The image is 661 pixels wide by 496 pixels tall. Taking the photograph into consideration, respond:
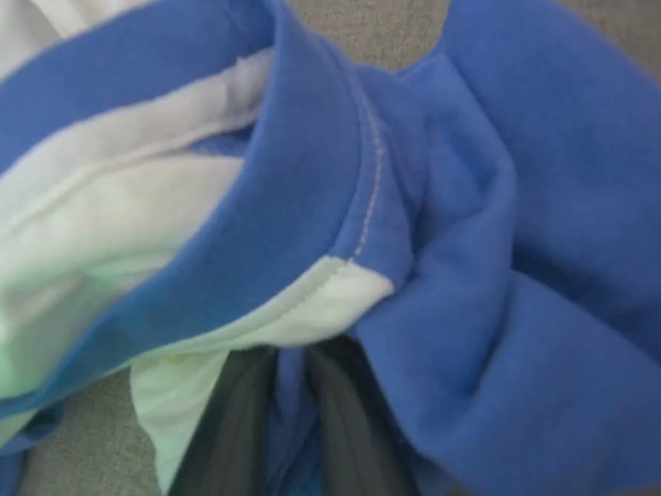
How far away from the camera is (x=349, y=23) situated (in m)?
0.154

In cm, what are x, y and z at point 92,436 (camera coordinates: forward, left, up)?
(11.8, 8.5, -6.7)

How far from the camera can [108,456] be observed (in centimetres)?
11.5

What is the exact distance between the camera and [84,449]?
0.117 m

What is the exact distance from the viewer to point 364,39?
0.149 m

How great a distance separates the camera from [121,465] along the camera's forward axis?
0.113m

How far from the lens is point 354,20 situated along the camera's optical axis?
0.504ft

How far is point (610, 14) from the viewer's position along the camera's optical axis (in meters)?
0.134

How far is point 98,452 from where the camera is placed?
0.116 meters

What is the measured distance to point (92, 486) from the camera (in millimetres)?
113
